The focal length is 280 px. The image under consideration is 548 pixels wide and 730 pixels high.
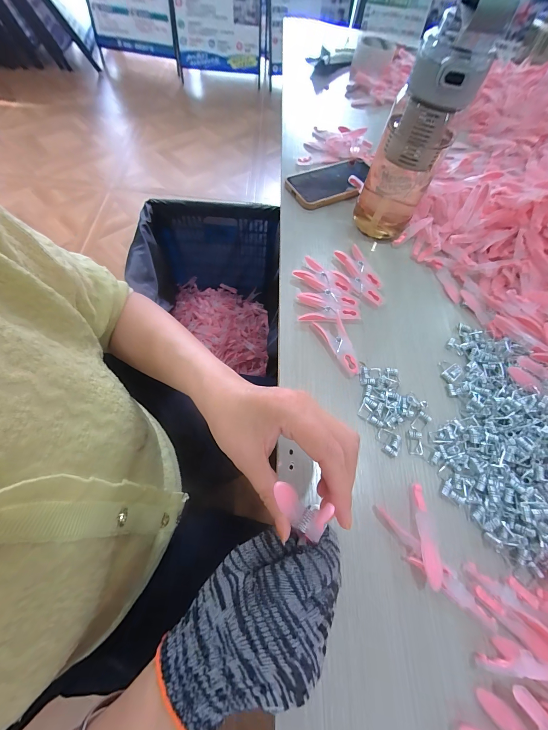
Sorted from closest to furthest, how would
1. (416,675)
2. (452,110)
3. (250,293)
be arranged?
(416,675) → (452,110) → (250,293)

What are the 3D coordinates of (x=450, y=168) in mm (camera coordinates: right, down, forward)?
(305, -342, 486)

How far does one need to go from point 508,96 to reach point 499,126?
0.070m

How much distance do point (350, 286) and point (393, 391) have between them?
5.75 inches

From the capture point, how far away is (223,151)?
164.9 cm

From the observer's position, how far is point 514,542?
24.9cm

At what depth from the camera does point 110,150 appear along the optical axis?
163.4 cm

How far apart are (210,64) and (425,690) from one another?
303.3 centimetres

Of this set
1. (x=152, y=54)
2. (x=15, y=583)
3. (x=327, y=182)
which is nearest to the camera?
(x=15, y=583)

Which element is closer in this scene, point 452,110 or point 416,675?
point 416,675

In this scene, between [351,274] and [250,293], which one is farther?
[250,293]

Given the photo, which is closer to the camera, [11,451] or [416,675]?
[11,451]

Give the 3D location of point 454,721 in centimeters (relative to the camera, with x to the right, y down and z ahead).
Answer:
(12.8, 25.3, 19.9)

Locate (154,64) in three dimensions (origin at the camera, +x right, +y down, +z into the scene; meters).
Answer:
(-0.814, -2.048, 1.910)

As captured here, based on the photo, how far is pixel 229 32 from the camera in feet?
6.267

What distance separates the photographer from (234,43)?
74.25 inches

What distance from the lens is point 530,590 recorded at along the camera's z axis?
237mm

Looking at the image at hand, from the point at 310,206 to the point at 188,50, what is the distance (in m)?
2.494

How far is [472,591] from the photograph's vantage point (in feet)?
0.763

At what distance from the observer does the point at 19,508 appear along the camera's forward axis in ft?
0.520

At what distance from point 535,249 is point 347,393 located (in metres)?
0.329

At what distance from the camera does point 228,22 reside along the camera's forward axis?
1.820m

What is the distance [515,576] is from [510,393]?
16.9cm
